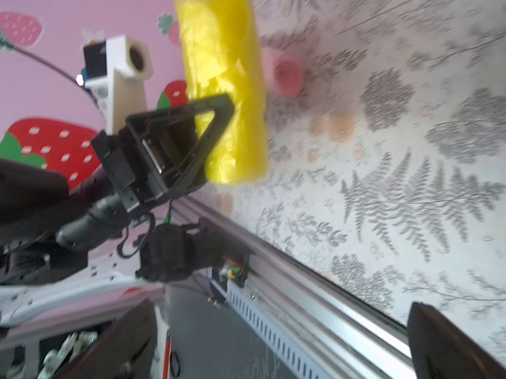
Tell me the horizontal and vertical moves to align the end effector with the yellow roll located at <224, 80>. Report lengths in meters. Leave out the unit. Use signs: + is right and up. [-0.041, +0.054]
Need the left-right offset of the pink roll located at <284, 74> wrt the fingertips. Report lengths in meters. Leave out the unit. Count right as positive. +0.005
What's the forward offset of the yellow roll located at <224, 80> from the fingertips along the tool axis in meters? Leave out the unit. 0.140
Is the pink roll located at <284, 74> higher or lower than the gripper's aim point in the wrist camera, and by what distance in meters? Leave out the unit. Count up as positive. +0.032
